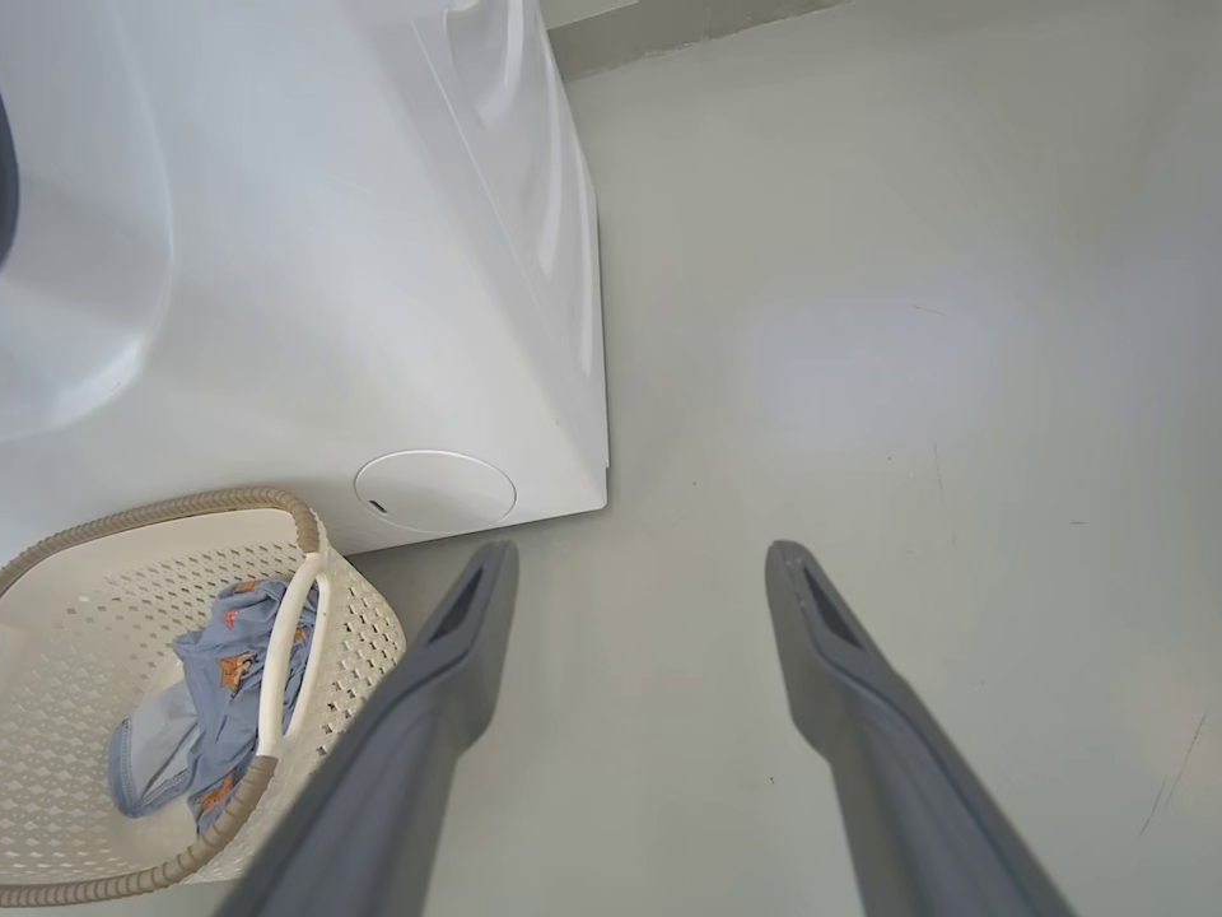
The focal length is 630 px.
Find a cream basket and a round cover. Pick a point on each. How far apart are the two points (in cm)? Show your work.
Cream basket: at (126, 522), depth ≈ 41.4 cm
Round cover: at (434, 492), depth ≈ 42.0 cm
Difference across the image ≈ 20.6 cm
Depth difference = 42.0 - 41.4 = 0.6 cm
Total distance = √(difference across the image² + depth difference²) = √(20.6² + 0.6²) = 20.6 cm
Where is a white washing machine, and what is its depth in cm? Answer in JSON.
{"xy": [315, 255], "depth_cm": 26.4}
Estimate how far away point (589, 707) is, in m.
0.398
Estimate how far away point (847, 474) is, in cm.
44.2
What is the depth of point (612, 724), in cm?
38.8
